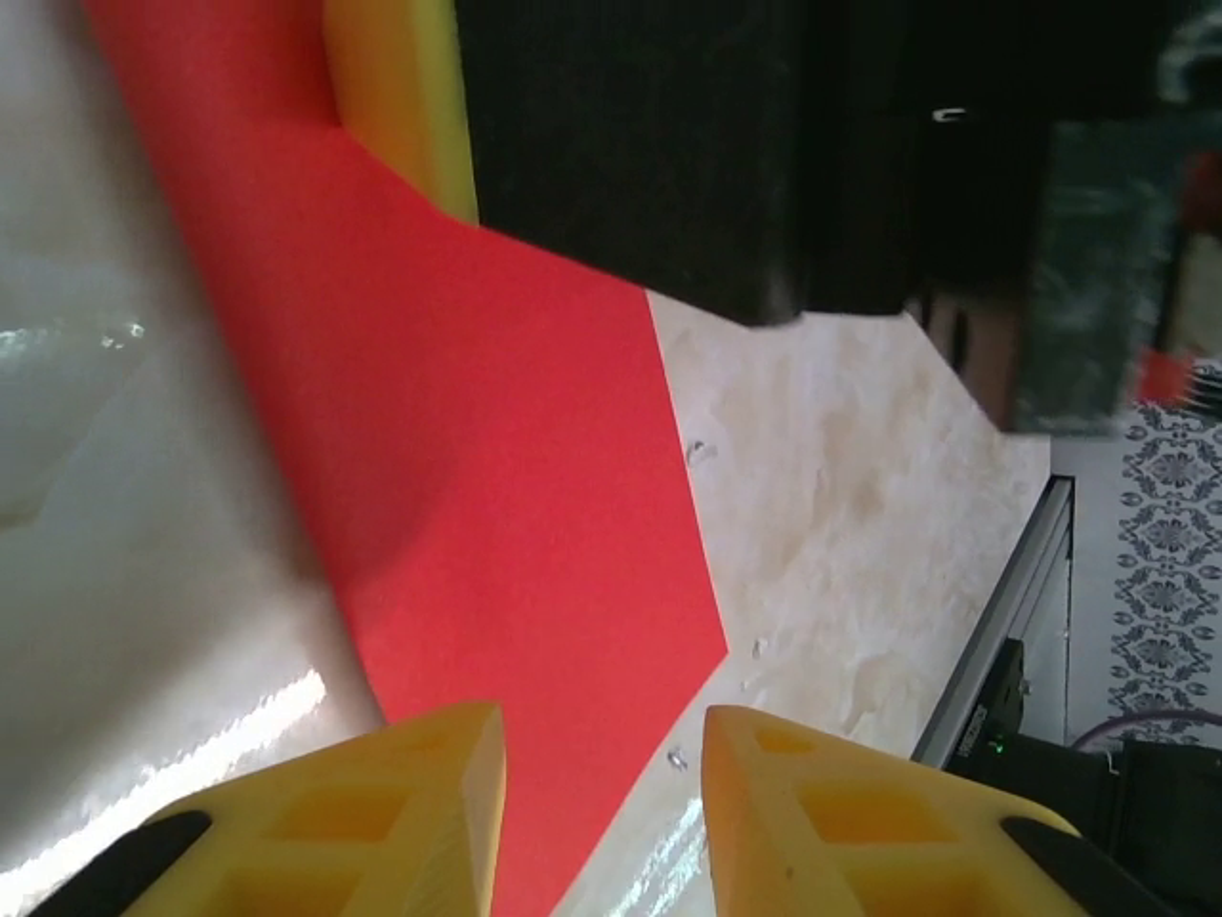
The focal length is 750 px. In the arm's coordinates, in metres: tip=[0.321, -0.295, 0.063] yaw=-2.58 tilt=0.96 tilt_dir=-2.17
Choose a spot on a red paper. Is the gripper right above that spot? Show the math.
Red paper: pixel (480, 440)
Going straight down, the gripper lands at: (380, 653)
Error right in the picture ≈ 0.021 m
Error up in the picture ≈ 0.034 m
Picture right, in the arm's axes = (cos(yaw), sin(yaw)) = (cos(-2.58), sin(-2.58)) = (-0.846, -0.533)
Picture up, in the arm's axes = (-sin(yaw), cos(yaw)) = (0.533, -0.846)
Move = error right · picture right + error up · picture up = 0.021 · (-0.846, -0.533) + 0.034 · (0.533, -0.846) = (0.000, -0.040) m
New position = tip + move = (0.321, -0.295) + (0.000, -0.040) = (0.321, -0.335) m
Distance to move = √(0.000² + (-0.040)²) = 0.040 m
Lined up (within 0.02 m)? 0.040 ≥ 0.02, so no
